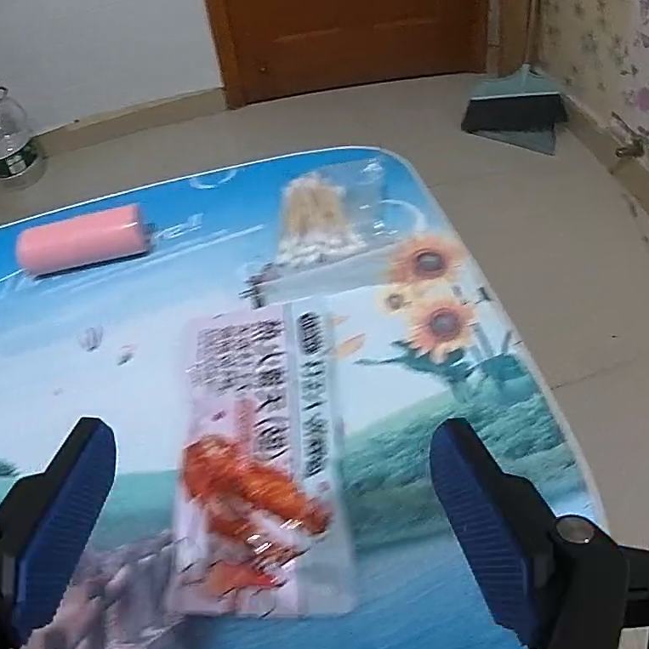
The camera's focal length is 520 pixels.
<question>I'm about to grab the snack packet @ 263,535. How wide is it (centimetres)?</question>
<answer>around 6.7 centimetres</answer>
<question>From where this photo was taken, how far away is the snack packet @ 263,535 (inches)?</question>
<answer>around 7.4 inches</answer>
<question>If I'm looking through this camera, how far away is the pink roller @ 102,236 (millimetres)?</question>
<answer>around 323 millimetres</answer>
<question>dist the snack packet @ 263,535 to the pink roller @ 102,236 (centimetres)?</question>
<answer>around 21.5 centimetres</answer>
